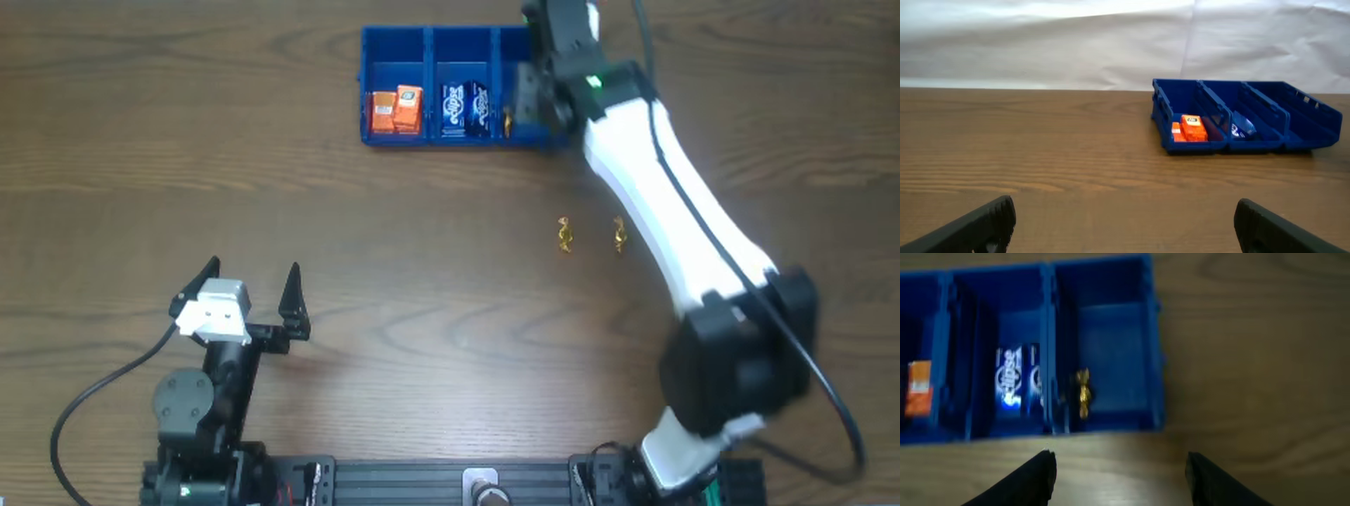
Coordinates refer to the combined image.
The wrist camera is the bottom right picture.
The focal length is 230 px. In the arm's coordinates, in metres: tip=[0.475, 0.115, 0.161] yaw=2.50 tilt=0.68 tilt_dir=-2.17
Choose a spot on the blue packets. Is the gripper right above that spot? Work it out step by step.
Blue packets: pixel (1015, 379)
Going straight down, the gripper lands at: (1129, 435)
Gap right in the picture ≈ -0.126 m
Gap up in the picture ≈ 0.055 m
Picture right, in the arm's axes = (cos(yaw), sin(yaw)) = (cos(2.50), sin(2.50)) = (-0.801, 0.598)
Picture up, in the arm's axes = (-sin(yaw), cos(yaw)) = (-0.598, -0.801)
Move = gap right · picture right + gap up · picture up = -0.126 · (-0.801, 0.598) + 0.055 · (-0.598, -0.801) = (0.068, -0.119) m
New position = tip + move = (0.475, 0.115) + (0.068, -0.119) = (0.543, -0.004) m
Distance to move = √(0.068² + (-0.119)²) = 0.137 m
Lined up (within 0.02 m)? 0.137 ≥ 0.02, so no
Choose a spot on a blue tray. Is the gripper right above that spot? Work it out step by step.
Blue tray: pixel (1154, 358)
Going straight down, the gripper lands at: (1129, 435)
Gap right in the picture ≈ 0.021 m
Gap up in the picture ≈ 0.068 m
Picture right, in the arm's axes = (cos(yaw), sin(yaw)) = (cos(2.50), sin(2.50)) = (-0.801, 0.598)
Picture up, in the arm's axes = (-sin(yaw), cos(yaw)) = (-0.598, -0.801)
Move = gap right · picture right + gap up · picture up = 0.021 · (-0.801, 0.598) + 0.068 · (-0.598, -0.801) = (-0.057, -0.042) m
New position = tip + move = (0.475, 0.115) + (-0.057, -0.042) = (0.418, 0.073) m
Distance to move = √((-0.057)² + (-0.042)²) = 0.071 m
Lined up (within 0.02 m)? 0.071 ≥ 0.02, so no
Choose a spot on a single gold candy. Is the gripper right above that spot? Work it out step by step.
Single gold candy: pixel (1084, 393)
Going straight down, the gripper lands at: (1129, 435)
Gap right in the picture ≈ -0.054 m
Gap up in the picture ≈ 0.045 m
Picture right, in the arm's axes = (cos(yaw), sin(yaw)) = (cos(2.50), sin(2.50)) = (-0.801, 0.598)
Picture up, in the arm's axes = (-sin(yaw), cos(yaw)) = (-0.598, -0.801)
Move = gap right · picture right + gap up · picture up = -0.054 · (-0.801, 0.598) + 0.045 · (-0.598, -0.801) = (0.016, -0.068) m
New position = tip + move = (0.475, 0.115) + (0.016, -0.068) = (0.491, 0.047) m
Distance to move = √(0.016² + (-0.068)²) = 0.070 m
Lined up (within 0.02 m)? 0.070 ≥ 0.02, so no
